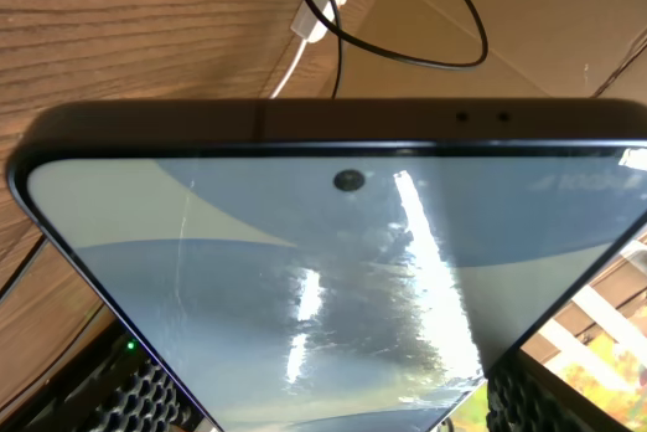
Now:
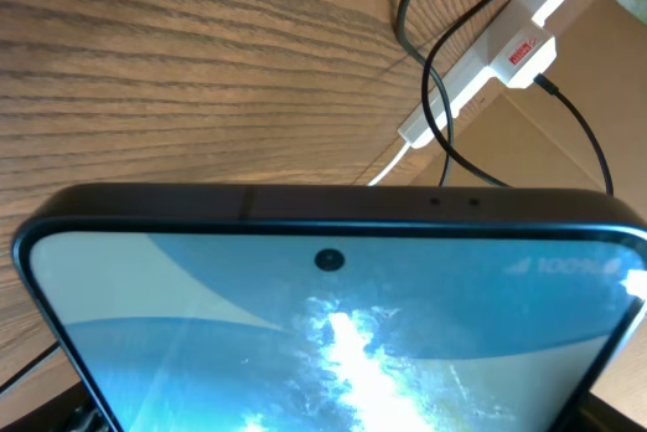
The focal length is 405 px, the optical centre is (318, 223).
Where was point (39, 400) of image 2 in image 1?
[6, 359]
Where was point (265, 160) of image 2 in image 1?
[158, 72]
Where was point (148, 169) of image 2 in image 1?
[34, 92]
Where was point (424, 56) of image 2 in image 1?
out of view
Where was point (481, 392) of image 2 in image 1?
moved
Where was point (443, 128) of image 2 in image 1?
[333, 19]
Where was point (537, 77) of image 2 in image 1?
out of view
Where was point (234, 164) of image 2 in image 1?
[126, 79]
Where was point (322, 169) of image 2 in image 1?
[223, 78]
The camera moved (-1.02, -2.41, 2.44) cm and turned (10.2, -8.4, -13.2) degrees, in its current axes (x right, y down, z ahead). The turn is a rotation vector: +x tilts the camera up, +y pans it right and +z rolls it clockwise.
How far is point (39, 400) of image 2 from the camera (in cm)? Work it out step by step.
Match in image 1: (6, 359)
Lens distortion: small
With the camera's turn undone = (6, 359) rotated by (-10.2, 8.4, 13.2) degrees = (48, 358)
Disparity in y = 358 - 400 = -42 px
Pixels from centre = 358 - 223 = 135 px
Depth = (focal length * move down - pixels from centre * move ahead) / disparity = (405 * (-2.41) - 135 * 2.44) / (-42) = (-976.05 - 329.4) / (-42) = -1305.45 / (-42) = 31.1 cm
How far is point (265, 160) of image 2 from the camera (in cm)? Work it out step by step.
Match in image 1: (158, 72)
Lens distortion: small
With the camera's turn undone = (158, 72) rotated by (-10.2, 8.4, 13.2) degrees = (256, 131)
Disparity in y = 131 - 160 = -29 px
Pixels from centre = 131 - 223 = -92 px
Depth = (focal length * move down - pixels from centre * move ahead) / disparity = (405 * (-2.41) - (-92) * 2.44) / (-29) = (-976.05 - (-224.48)) / (-29) = -751.57 / (-29) = 25.9 cm
